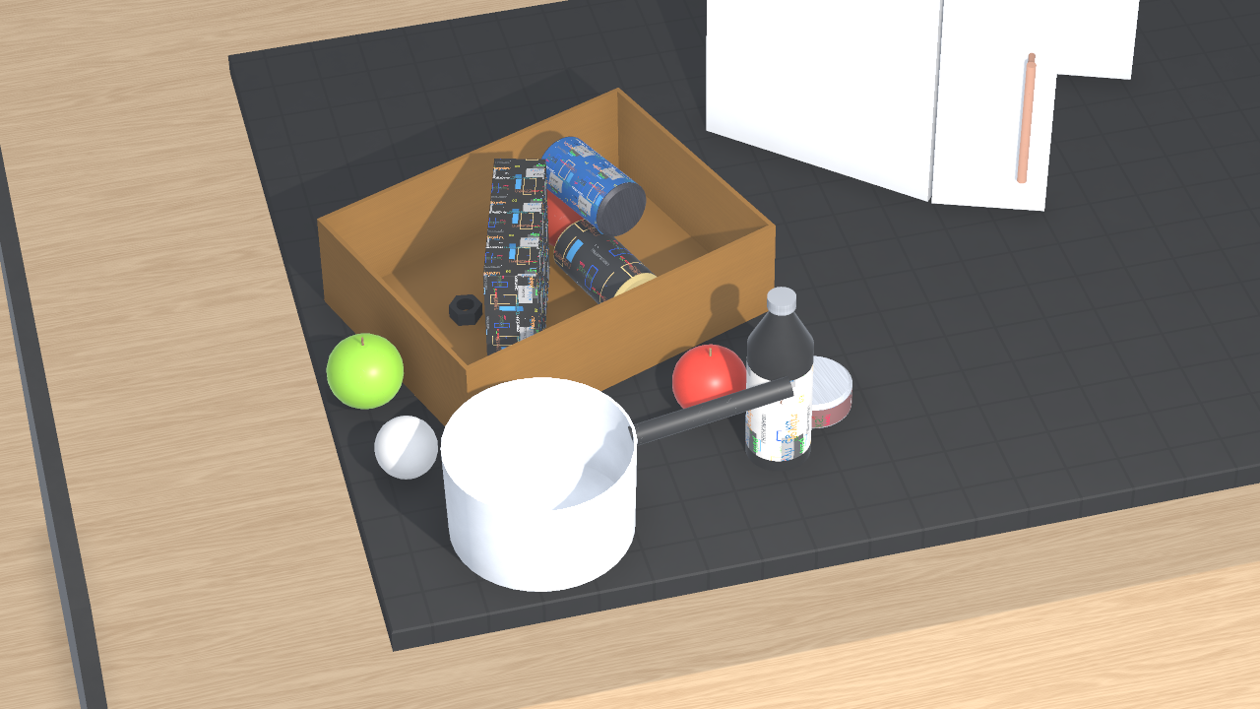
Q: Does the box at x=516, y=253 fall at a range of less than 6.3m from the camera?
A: Yes.
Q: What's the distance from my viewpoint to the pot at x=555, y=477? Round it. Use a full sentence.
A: The pot at x=555, y=477 appears at a camera distance of 3.6m.
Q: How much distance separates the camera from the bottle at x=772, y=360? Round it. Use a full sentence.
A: From where the picture was taken, the bottle at x=772, y=360 is about 3.6m away.
